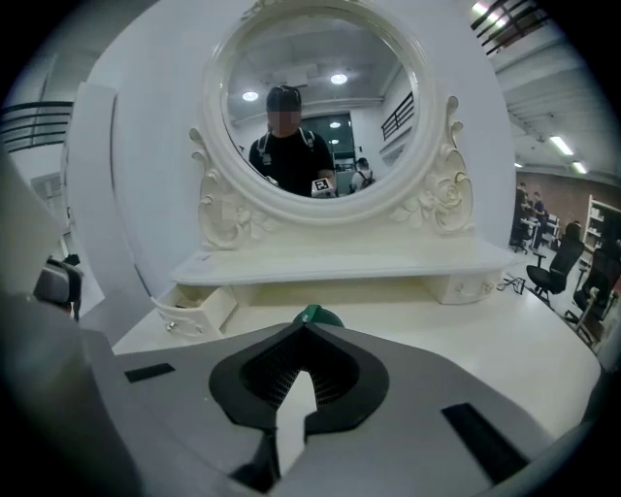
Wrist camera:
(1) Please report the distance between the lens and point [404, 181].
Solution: 23.9 centimeters
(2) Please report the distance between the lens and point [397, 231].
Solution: 27.9 centimeters
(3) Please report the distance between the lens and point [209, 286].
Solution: 24.2 centimeters
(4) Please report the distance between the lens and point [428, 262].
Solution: 19.6 centimeters
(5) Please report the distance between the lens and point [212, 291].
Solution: 24.4 centimeters
